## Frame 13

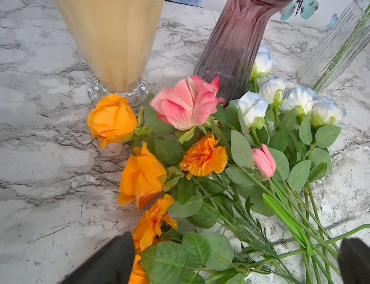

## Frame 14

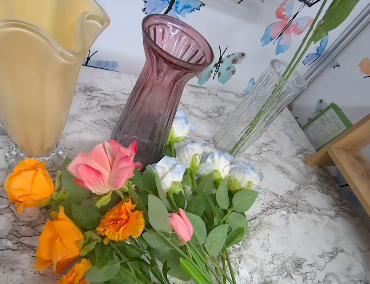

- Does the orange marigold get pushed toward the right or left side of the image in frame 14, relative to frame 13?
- left
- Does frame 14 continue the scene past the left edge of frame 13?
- no
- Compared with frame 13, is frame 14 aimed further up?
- yes
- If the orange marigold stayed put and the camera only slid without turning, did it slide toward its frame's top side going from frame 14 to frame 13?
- no
